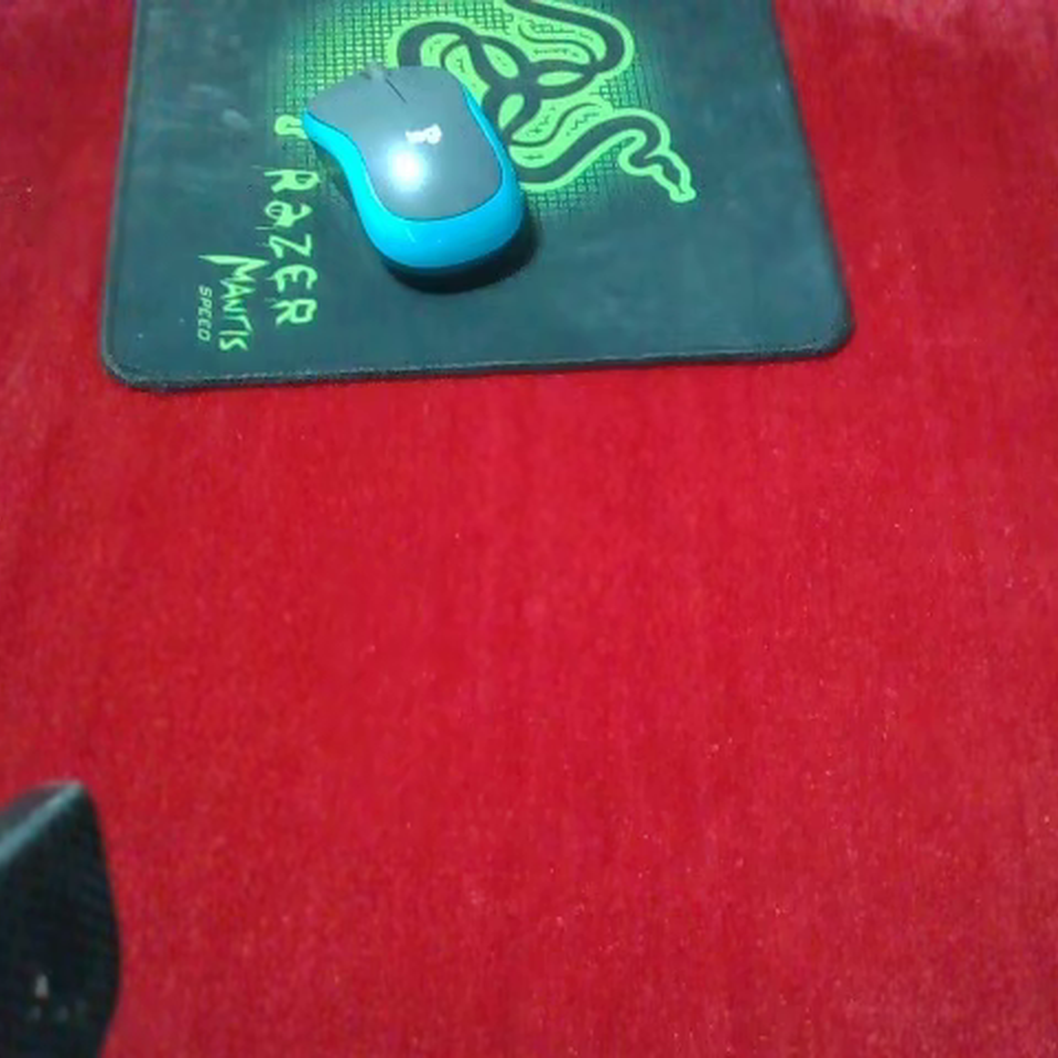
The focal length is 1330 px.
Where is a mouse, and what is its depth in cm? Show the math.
Location: (419, 155)
Edges: (355, 205), (490, 125)
Span in the image = sqrt((490 - 355)^2 + (205 - 125)^2) = 157 px
Physical span: about 5.2 cm
Distance = focal length * physical span / span in the image = 1330 * 5.2 / 157 = 44.1 cm
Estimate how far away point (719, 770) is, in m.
0.365
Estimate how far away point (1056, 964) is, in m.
0.343
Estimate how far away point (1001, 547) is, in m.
0.407
